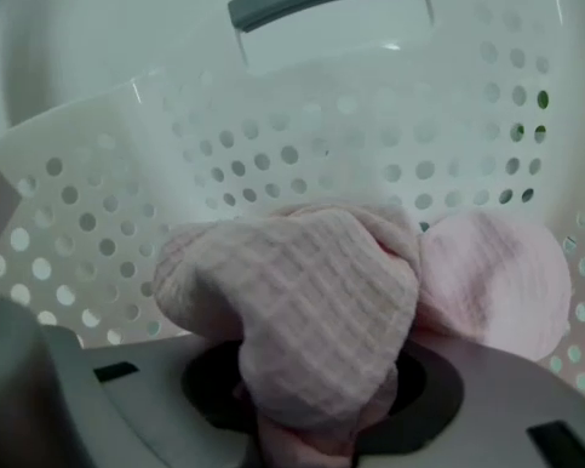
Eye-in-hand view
Tell me the distance between the camera and the spot at pixel [428, 101]. Give it in meters.
Answer: 0.128 meters
distance camera the spot at pixel [472, 91]
Give it in meters.
Answer: 0.106 meters
What's the camera's distance to the spot at pixel [317, 52]? Give it in meters.
Answer: 0.125 meters
How far off is the spot at pixel [367, 84] from whoever took this picture? Give it in meters.
Answer: 0.132 meters
Estimate the distance that separates the spot at pixel [472, 91] and the spot at pixel [446, 91]. Give it in meters.
Answer: 0.038 meters
